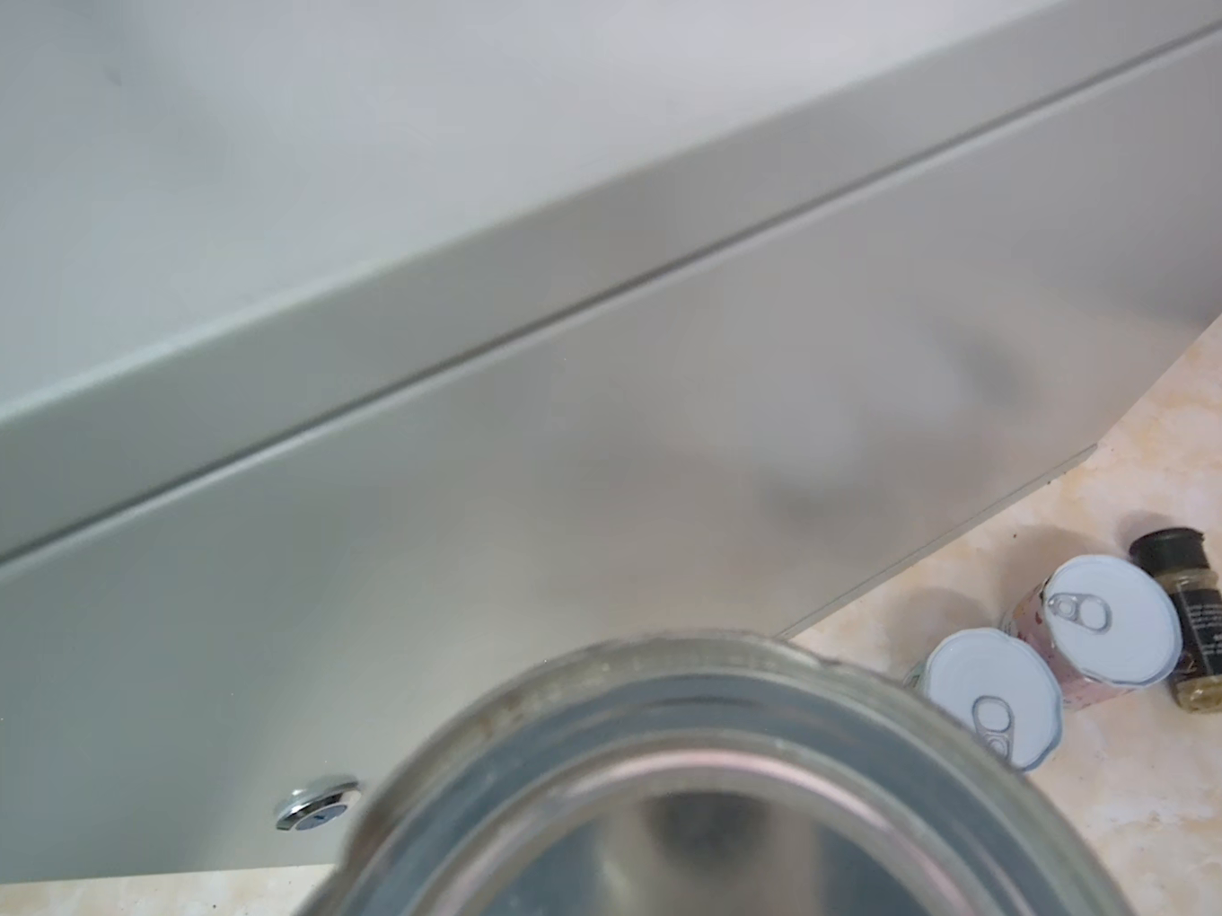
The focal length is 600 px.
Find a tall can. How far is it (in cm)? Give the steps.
Position in the image: (1097, 622)
Opposite edges: (1053, 671), (1158, 585)
Size in pixels = √((1158 - 1053)² + (671 - 585)²) = 136 px
Physical size ≈ 8.1 cm
Distance from the camera = focal length × physical size / size in pixels = 600 × 8.1 / 136 = 35.7 cm
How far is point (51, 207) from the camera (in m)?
0.086
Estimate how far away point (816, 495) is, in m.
0.230
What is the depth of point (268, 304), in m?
0.077
